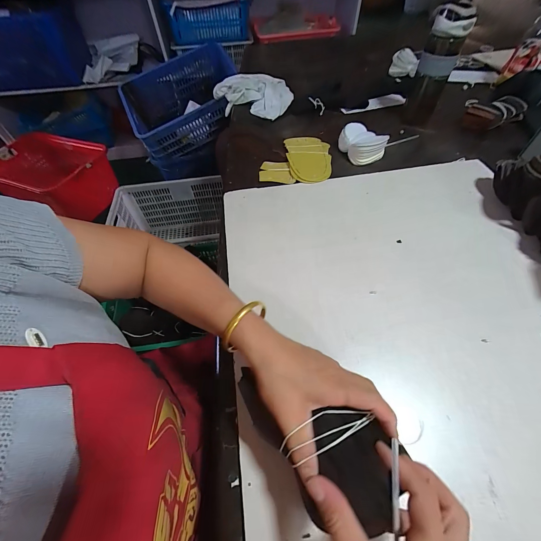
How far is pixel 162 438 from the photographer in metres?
0.21

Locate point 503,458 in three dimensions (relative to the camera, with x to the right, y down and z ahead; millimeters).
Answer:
(254, 205, 283)

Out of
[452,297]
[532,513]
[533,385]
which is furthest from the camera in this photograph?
[452,297]

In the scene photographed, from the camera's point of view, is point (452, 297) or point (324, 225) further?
point (324, 225)

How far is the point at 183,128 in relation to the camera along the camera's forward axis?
1.39 metres

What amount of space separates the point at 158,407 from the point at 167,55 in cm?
220.6

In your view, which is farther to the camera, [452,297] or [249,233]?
[249,233]

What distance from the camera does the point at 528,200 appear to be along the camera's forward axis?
439mm

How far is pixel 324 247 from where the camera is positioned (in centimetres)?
47.0

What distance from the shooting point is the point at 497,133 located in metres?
0.68

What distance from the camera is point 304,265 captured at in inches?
17.60

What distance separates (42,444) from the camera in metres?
0.15

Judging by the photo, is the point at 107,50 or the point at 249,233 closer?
the point at 249,233

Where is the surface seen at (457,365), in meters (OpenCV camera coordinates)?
(0.247, 0.125, 0.342)

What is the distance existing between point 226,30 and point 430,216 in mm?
1919

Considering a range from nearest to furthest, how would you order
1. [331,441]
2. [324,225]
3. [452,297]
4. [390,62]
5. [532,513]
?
[331,441], [532,513], [452,297], [324,225], [390,62]

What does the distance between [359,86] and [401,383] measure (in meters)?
0.94

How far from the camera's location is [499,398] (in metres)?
0.32

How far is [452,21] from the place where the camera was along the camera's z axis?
1.921 ft

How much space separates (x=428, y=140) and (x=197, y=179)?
106.3cm

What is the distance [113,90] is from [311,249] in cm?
198.8

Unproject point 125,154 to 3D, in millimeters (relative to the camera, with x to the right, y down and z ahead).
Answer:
(-1110, -887, 1985)

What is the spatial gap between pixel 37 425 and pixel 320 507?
0.20 metres
